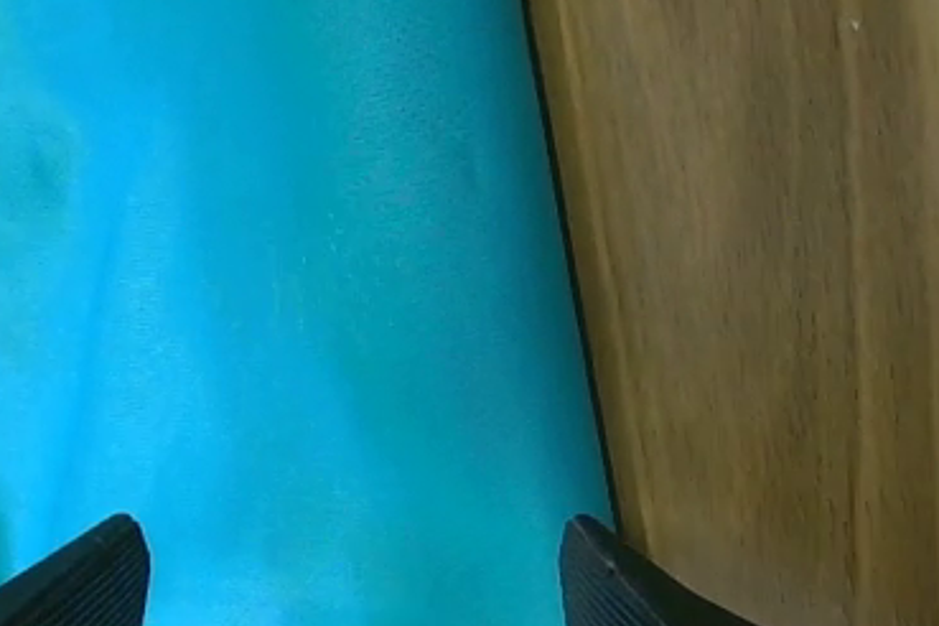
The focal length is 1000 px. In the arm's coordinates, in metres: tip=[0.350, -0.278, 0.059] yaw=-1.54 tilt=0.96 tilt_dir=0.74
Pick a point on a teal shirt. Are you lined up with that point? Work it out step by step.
Teal shirt: pixel (209, 171)
Spot straight below the gripper: (474, 494)
Offset right in the picture ≈ -0.056 m
Offset up in the picture ≈ 0.055 m
Picture right, in the arm's axes = (cos(yaw), sin(yaw)) = (cos(-1.54), sin(-1.54)) = (0.031, -1.000)
Picture up, in the arm's axes = (-sin(yaw), cos(yaw)) = (1.000, 0.031)
Move = offset right * picture right + offset up * picture up = -0.056 * (0.031, -1.000) + 0.055 * (1.000, 0.031) = (0.053, 0.058) m
Target = tip + move = (0.350, -0.278) + (0.053, 0.058) = (0.403, -0.220) m
Distance to move = sqrt(0.053^2 + 0.058^2) = 0.079 m
Lined up (within 0.02 m)? 0.079 >= 0.02, so no
